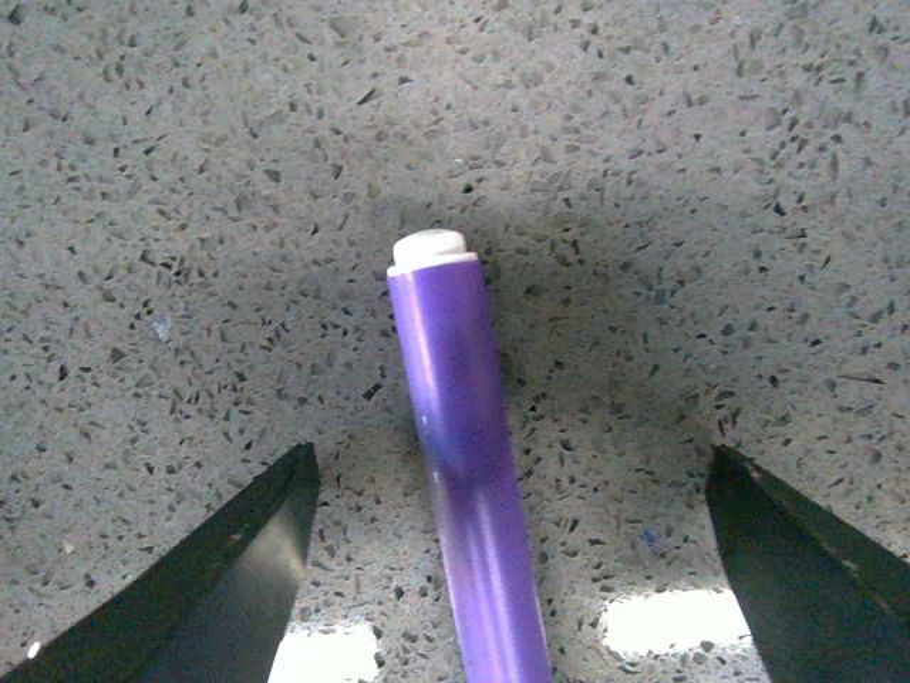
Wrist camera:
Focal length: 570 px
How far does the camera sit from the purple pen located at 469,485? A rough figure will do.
approximately 9 centimeters
